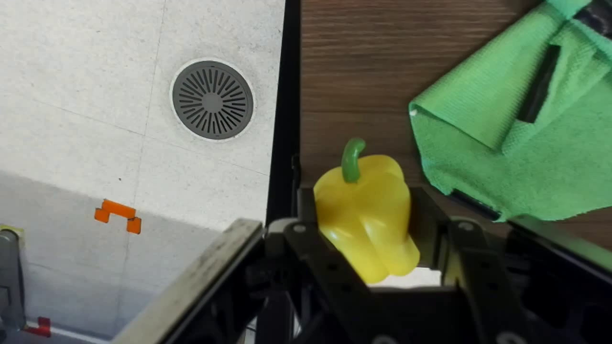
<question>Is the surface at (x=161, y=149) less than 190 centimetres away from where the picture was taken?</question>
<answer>yes</answer>
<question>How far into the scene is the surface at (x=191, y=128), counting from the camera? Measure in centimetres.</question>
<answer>around 105.0 centimetres</answer>
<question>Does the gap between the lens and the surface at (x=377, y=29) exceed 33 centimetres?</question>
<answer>no</answer>
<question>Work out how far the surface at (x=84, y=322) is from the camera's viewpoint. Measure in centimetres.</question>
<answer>around 147.3 centimetres</answer>
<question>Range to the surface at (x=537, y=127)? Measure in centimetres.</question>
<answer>around 23.1 centimetres</answer>
